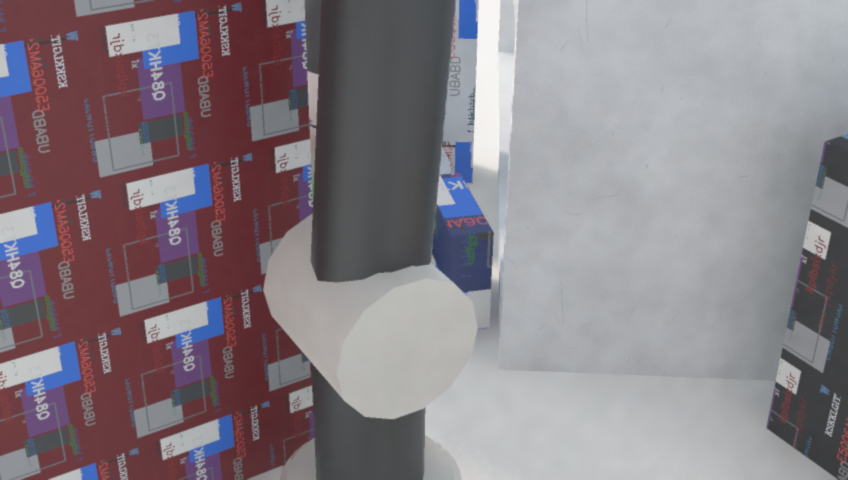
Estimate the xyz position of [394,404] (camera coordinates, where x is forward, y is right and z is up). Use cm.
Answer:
(48.0, -1.2, -6.9)

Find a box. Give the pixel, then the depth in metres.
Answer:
[464, 244], 0.681 metres

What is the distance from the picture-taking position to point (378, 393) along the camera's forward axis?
0.472 meters

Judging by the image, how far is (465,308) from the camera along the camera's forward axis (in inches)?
18.78

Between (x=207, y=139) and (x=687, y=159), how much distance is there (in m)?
0.259

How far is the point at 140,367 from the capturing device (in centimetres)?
52.5

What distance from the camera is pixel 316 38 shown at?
0.671 meters

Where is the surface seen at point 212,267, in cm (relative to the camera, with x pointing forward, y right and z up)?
(52.3, -9.7, -1.3)

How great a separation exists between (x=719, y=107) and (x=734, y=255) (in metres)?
0.090

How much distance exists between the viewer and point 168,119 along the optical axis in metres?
0.479

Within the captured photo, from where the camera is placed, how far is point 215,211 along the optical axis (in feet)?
1.676

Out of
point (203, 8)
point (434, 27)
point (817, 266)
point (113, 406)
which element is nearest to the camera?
point (434, 27)

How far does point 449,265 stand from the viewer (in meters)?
0.691

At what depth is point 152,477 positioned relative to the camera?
55.7 cm

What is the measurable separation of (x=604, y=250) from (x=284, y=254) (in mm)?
212

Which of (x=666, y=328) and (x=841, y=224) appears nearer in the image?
(x=841, y=224)

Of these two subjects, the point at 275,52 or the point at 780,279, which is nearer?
the point at 275,52

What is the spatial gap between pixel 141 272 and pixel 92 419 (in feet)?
0.249
